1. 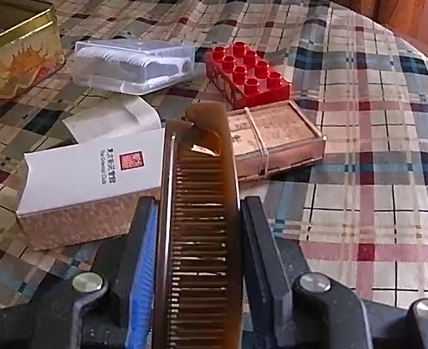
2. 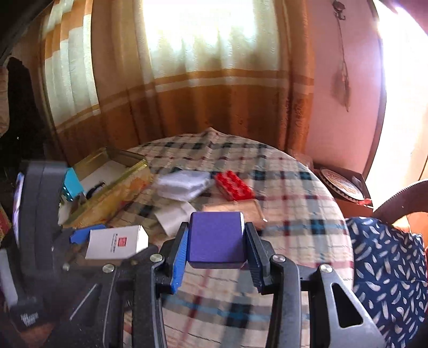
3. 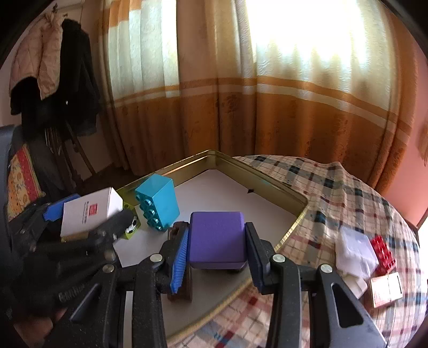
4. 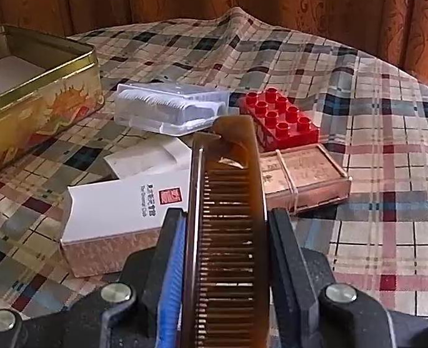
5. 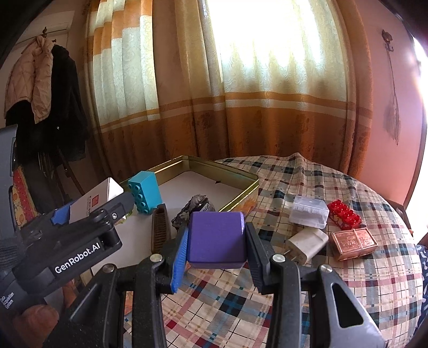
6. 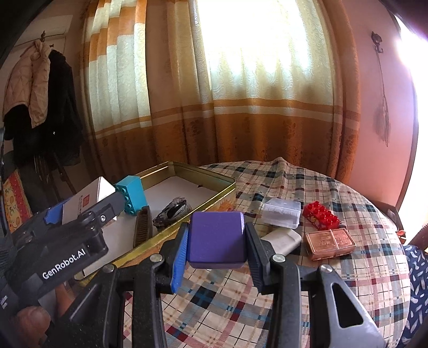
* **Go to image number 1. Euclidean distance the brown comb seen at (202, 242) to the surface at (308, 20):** 26.1 cm
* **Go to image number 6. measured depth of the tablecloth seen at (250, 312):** 12.7 cm
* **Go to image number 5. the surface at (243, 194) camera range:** 22.3 cm
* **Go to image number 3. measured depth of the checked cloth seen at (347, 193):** 24.8 cm
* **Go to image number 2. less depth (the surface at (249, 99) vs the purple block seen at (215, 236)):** The purple block seen at (215, 236)
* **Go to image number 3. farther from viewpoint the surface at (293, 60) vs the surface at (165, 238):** The surface at (293, 60)
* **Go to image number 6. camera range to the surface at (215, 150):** 75.1 cm
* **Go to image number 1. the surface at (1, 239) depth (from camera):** 17.4 cm
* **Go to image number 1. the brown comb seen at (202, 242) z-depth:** 10.9 cm
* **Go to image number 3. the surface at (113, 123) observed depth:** 116.4 cm
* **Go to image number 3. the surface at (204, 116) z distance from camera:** 64.8 cm
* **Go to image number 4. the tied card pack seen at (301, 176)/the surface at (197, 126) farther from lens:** The surface at (197, 126)
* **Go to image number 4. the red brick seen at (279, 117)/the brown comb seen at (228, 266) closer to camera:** The brown comb
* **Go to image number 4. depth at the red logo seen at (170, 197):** 19.0 cm
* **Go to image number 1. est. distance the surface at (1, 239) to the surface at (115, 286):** 12.9 cm
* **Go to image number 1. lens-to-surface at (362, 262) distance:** 15.2 cm
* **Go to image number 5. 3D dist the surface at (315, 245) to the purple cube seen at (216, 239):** 13.9 cm
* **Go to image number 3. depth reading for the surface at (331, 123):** 43.0 cm
